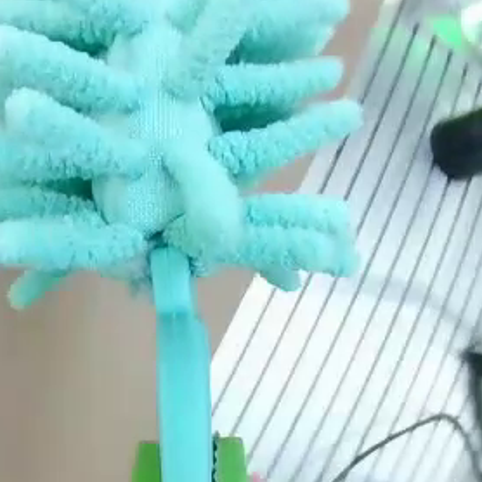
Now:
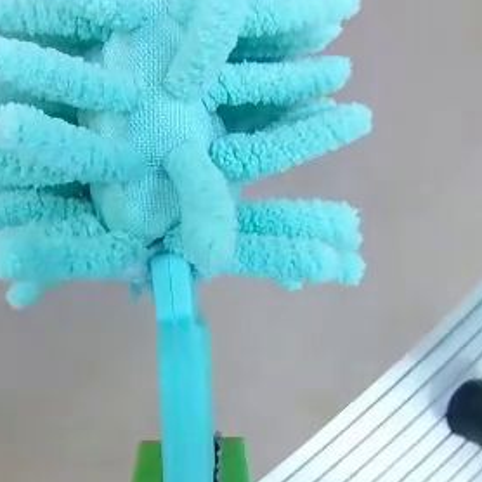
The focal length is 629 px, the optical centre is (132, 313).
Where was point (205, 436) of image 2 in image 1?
moved
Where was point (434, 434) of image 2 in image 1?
[431, 187]
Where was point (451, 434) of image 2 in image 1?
[448, 183]
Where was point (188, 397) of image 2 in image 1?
moved
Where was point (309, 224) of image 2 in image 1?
moved
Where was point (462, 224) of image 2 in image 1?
out of view
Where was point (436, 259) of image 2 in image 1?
out of view
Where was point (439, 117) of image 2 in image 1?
out of view
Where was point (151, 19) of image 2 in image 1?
moved
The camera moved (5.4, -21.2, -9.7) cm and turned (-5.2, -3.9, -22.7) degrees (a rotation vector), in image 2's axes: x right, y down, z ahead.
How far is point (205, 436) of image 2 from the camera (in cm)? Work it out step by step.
Match in image 1: it moved, so can't triangulate
Estimated depth ~ 11.3 cm
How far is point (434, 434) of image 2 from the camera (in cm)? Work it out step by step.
Match in image 1: (431, 187)
Lens distortion: too large to triangulate
Estimated depth ~ 75.8 cm
